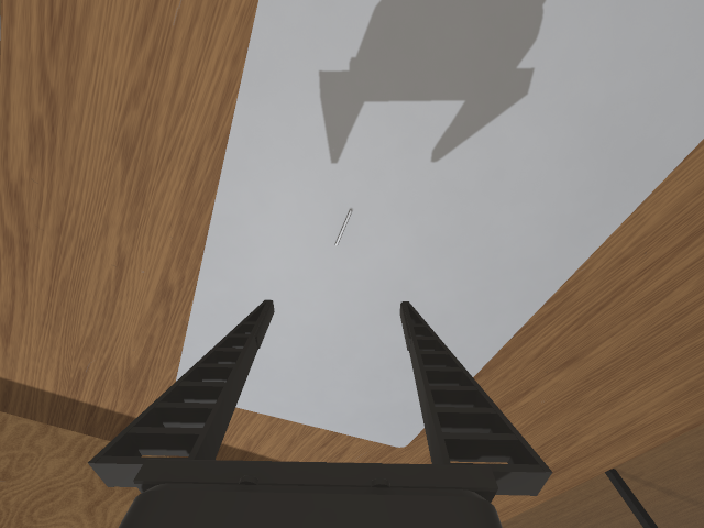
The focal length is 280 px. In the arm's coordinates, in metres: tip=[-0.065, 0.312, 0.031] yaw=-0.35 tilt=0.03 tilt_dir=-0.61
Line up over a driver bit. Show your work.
Driver bit: at (343, 227)
Going straight down, the gripper lands at: (341, 227)
Offset right in the image: about 0.002 m
Offset up in the image: about 0.002 m
Image right, in the arm's axes = (cos(yaw), sin(yaw)) = (cos(-0.35), sin(-0.35)) = (0.939, -0.343)
Image up, in the arm's axes = (-sin(yaw), cos(yaw)) = (0.343, 0.939)
Move = offset right * image right + offset up * image up = 0.002 * (0.939, -0.343) + 0.002 * (0.343, 0.939) = (0.003, 0.001) m
Target = tip + move = (-0.065, 0.312) + (0.003, 0.001) = (-0.062, 0.313) m
Length of the move = sqrt(0.003^2 + 0.001^2) = 0.003 m
Already lined up (within 0.02 m)? 0.003 < 0.02, so yes
